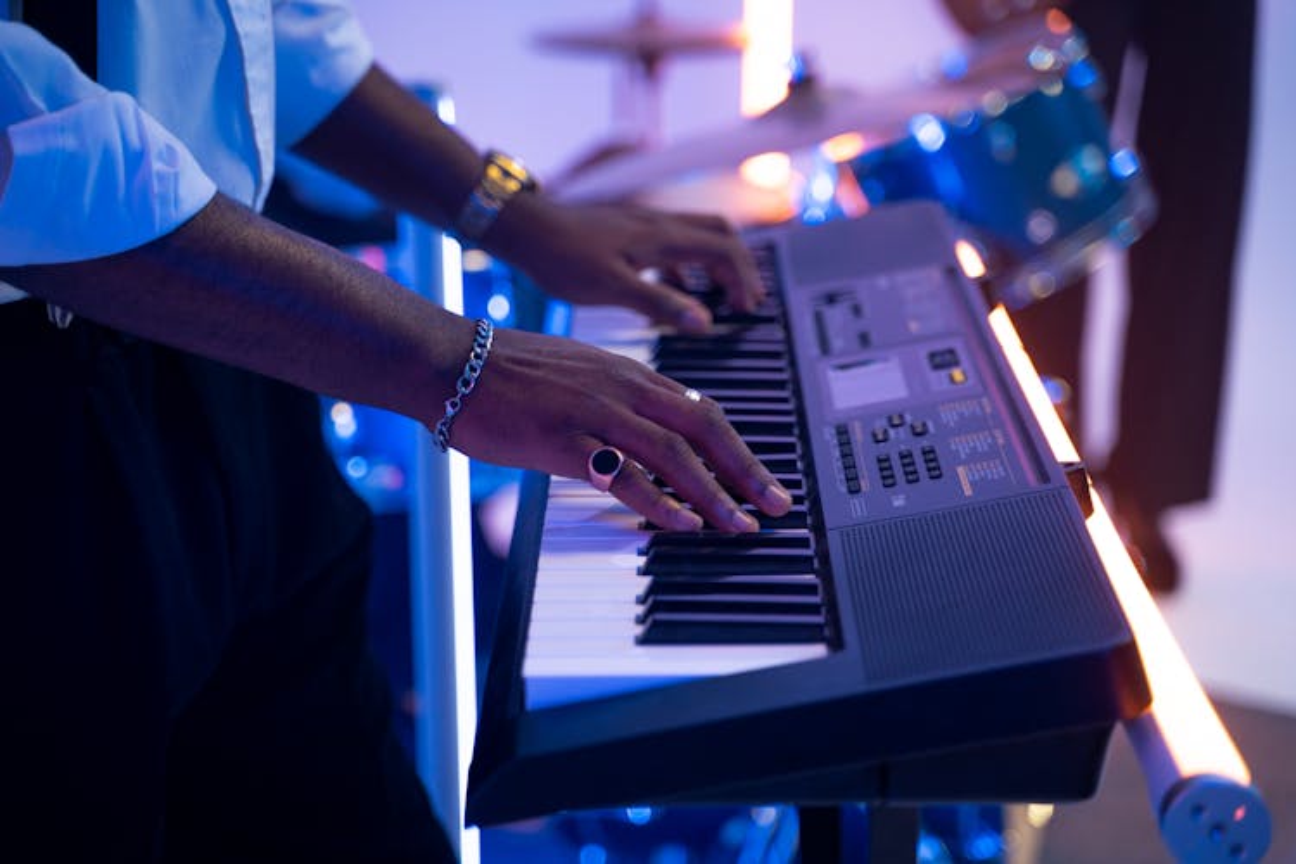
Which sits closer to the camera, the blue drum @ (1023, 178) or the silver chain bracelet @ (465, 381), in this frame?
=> The closer one is the silver chain bracelet.
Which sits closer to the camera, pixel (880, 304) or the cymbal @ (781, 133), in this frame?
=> The closer one is pixel (880, 304).
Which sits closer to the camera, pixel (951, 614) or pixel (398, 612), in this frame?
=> The closer one is pixel (951, 614).
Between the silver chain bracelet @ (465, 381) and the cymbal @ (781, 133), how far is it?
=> Close to 0.98 m.
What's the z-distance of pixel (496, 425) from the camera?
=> I'd say 0.99 m.
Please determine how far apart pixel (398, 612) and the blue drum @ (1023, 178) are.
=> approx 0.70 m
